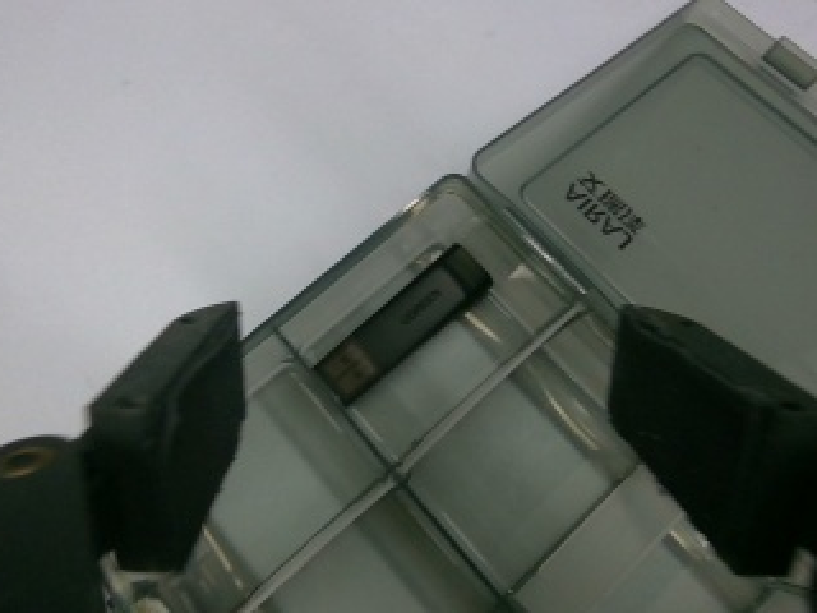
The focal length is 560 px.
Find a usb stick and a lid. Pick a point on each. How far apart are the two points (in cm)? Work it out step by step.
Usb stick: pixel (453, 282), depth: about 17.3 cm
Lid: pixel (708, 185), depth: about 18.6 cm
Offset across the image: about 9.5 cm
Depth offset = 18.6 - 17.3 = 1.3 cm
Total distance = sqrt(offset across the image^2 + depth offset^2) = sqrt(9.5^2 + 1.3^2) = 9.6 cm
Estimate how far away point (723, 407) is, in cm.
7.3
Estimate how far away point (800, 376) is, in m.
0.171
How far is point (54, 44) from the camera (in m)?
0.209
